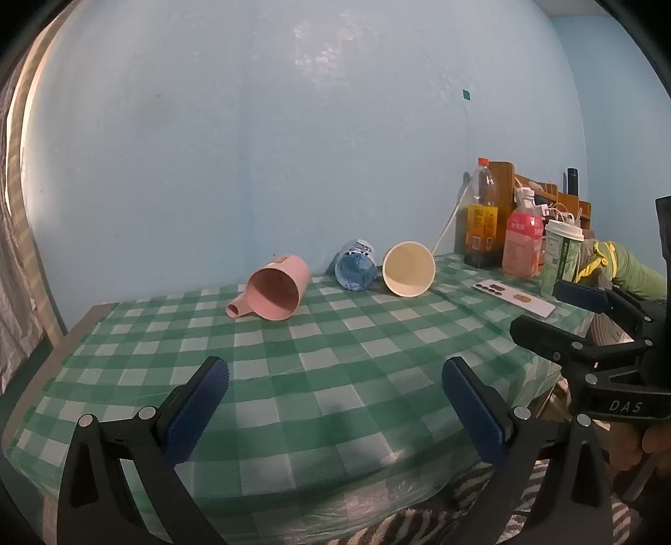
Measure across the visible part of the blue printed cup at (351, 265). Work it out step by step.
Physical size ~ 6.8 cm
Endpoints: (334, 269), (374, 262)
Size in pixels = sqrt((374 - 334)**2 + (269 - 262)**2) = 41 px
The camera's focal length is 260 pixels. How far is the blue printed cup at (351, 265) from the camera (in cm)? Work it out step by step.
Distance = focal length * physical size / size in pixels = 260 * 6.8 / 41 = 43.1 cm
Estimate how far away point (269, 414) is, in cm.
18.3
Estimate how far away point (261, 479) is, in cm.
12.6
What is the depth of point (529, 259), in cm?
43.6
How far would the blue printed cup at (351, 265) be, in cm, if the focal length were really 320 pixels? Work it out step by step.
Distance = focal length * physical size / size in pixels = 320 * 6.8 / 41 = 53.1 cm
